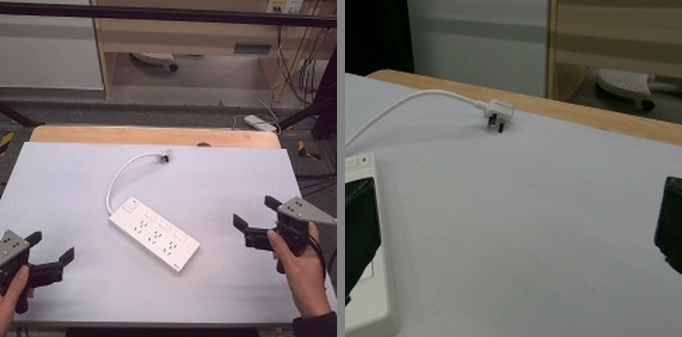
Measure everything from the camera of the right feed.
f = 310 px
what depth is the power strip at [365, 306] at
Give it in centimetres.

Approx. 19.7 cm

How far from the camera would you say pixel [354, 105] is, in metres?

Approx. 0.507 m

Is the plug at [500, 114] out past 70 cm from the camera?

No

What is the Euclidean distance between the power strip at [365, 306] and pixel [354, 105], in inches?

Approx. 16.1 in

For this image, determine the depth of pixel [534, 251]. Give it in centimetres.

Approx. 26.1 cm

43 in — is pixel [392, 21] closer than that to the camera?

No

